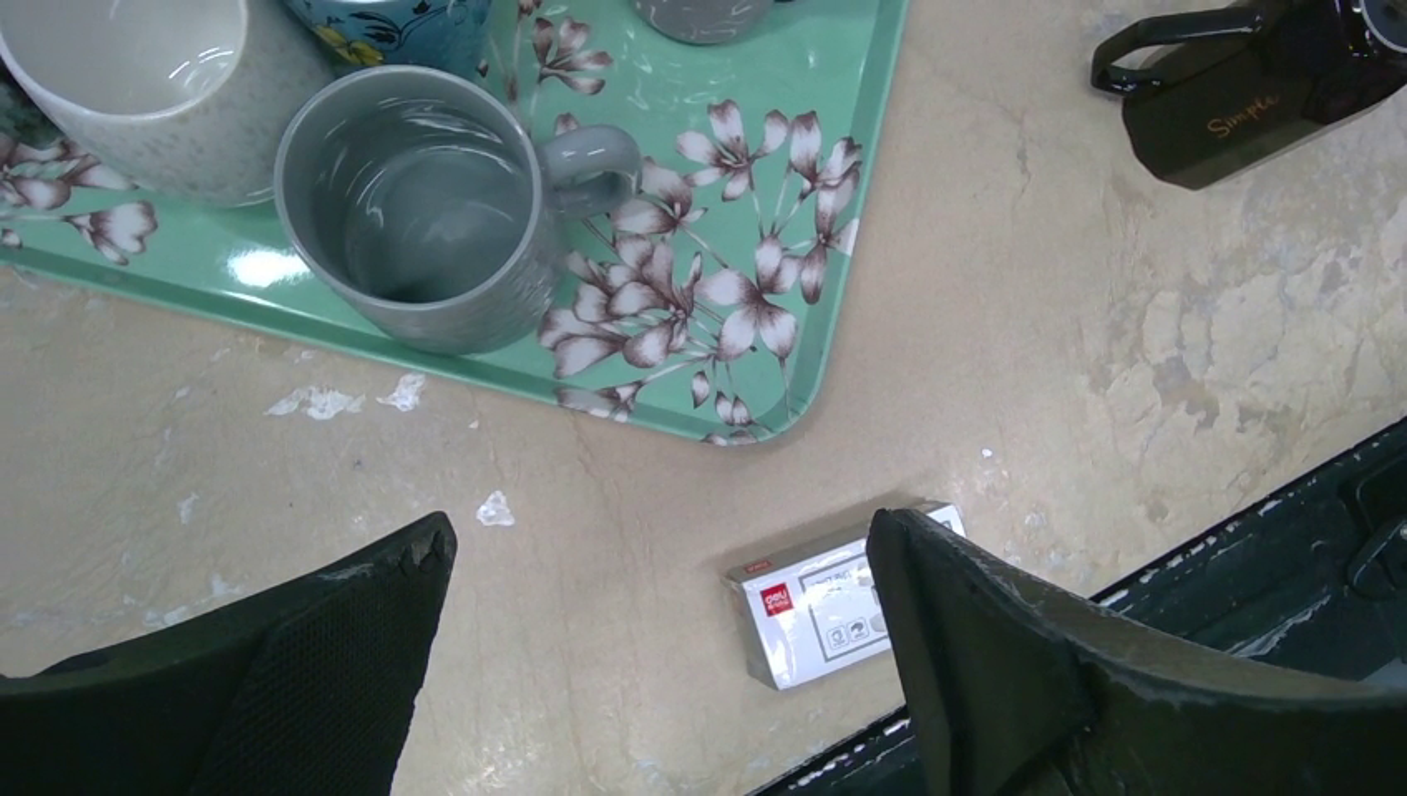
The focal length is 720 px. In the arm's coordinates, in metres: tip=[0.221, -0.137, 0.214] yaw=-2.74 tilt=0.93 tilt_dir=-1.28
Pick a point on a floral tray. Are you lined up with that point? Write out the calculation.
Floral tray: pixel (676, 347)
Going straight down, the gripper lands at: (633, 494)
Gap right in the image ≈ 0.020 m
Gap up in the image ≈ 0.071 m
Image right, in the arm's axes = (cos(yaw), sin(yaw)) = (cos(-2.74), sin(-2.74)) = (-0.920, -0.391)
Image up, in the arm's axes = (-sin(yaw), cos(yaw)) = (0.391, -0.920)
Move = gap right × image right + gap up × image up = 0.020 × (-0.920, -0.391) + 0.071 × (0.391, -0.920) = (0.009, -0.073) m
Target = tip + move = (0.221, -0.137) + (0.009, -0.073) = (0.230, -0.210) m
Distance to move = √(0.009² + (-0.073)²) = 0.074 m
Lined up (within 0.02 m)? 0.074 ≥ 0.02, so no
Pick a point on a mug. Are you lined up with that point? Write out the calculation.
Mug: pixel (422, 198)
Going straight down, the gripper lands at: (633, 494)
Gap right in the image ≈ -0.099 m
Gap up in the image ≈ 0.137 m
Image right, in the arm's axes = (cos(yaw), sin(yaw)) = (cos(-2.74), sin(-2.74)) = (-0.920, -0.391)
Image up, in the arm's axes = (-sin(yaw), cos(yaw)) = (0.391, -0.920)
Move = gap right × image right + gap up × image up = -0.099 × (-0.920, -0.391) + 0.137 × (0.391, -0.920) = (0.145, -0.087) m
Target = tip + move = (0.221, -0.137) + (0.145, -0.087) = (0.366, -0.224) m
Distance to move = √(0.145² + (-0.087)²) = 0.169 m
Lined up (within 0.02 m)? 0.169 ≥ 0.02, so no
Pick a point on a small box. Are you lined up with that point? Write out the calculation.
Small box: pixel (803, 589)
Going straight down, the gripper lands at: (633, 494)
Gap right in the image ≈ 0.077 m
Gap up in the image ≈ -0.042 m
Image right, in the arm's axes = (cos(yaw), sin(yaw)) = (cos(-2.74), sin(-2.74)) = (-0.920, -0.391)
Image up, in the arm's axes = (-sin(yaw), cos(yaw)) = (0.391, -0.920)
Move = gap right × image right + gap up × image up = 0.077 × (-0.920, -0.391) + (-0.042) × (0.391, -0.920) = (-0.087, 0.009) m
Target = tip + move = (0.221, -0.137) + (-0.087, 0.009) = (0.134, -0.128) m
Distance to move = √((-0.087)² + 0.009²) = 0.087 m
Lined up (within 0.02 m)? 0.087 ≥ 0.02, so no
